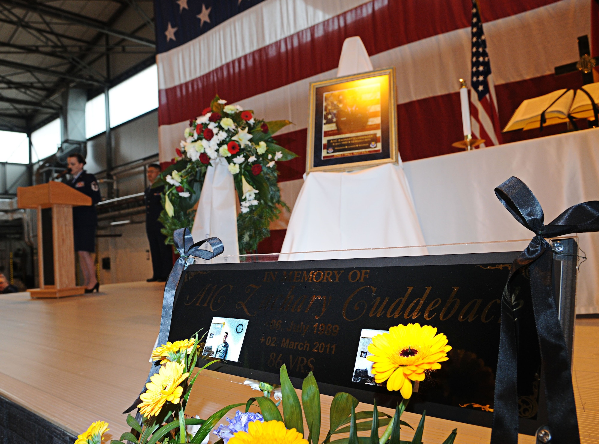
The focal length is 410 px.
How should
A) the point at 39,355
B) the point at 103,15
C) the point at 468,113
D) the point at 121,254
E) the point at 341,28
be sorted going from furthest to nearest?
1. the point at 121,254
2. the point at 103,15
3. the point at 341,28
4. the point at 468,113
5. the point at 39,355

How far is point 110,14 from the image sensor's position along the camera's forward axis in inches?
369

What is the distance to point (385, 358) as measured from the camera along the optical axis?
334 millimetres

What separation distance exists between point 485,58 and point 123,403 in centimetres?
241

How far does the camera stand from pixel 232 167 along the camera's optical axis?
1.84m

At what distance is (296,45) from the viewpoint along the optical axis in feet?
11.8

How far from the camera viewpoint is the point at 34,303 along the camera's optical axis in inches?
127

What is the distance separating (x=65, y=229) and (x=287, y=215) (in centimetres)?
202

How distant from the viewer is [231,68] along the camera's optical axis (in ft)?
13.4

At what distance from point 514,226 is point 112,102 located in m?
11.5

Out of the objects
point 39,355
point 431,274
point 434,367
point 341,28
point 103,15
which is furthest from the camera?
point 103,15

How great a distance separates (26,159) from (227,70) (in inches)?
533

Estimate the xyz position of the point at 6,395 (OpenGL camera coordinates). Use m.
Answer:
(-0.65, -0.39, -0.92)

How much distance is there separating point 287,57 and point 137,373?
10.7 feet

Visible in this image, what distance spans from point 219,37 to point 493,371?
4.42 meters

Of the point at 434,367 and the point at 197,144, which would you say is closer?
the point at 434,367

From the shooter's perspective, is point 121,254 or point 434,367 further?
point 121,254

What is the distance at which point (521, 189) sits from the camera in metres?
0.35

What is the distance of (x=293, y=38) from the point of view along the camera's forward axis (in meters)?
3.63

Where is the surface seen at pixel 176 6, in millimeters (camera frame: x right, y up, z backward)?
(-1354, 2374, -4516)

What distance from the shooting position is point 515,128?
6.24 feet

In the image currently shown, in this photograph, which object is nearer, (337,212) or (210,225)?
(337,212)

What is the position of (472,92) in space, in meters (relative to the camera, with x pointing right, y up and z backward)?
(1.07, 0.80, -2.53)
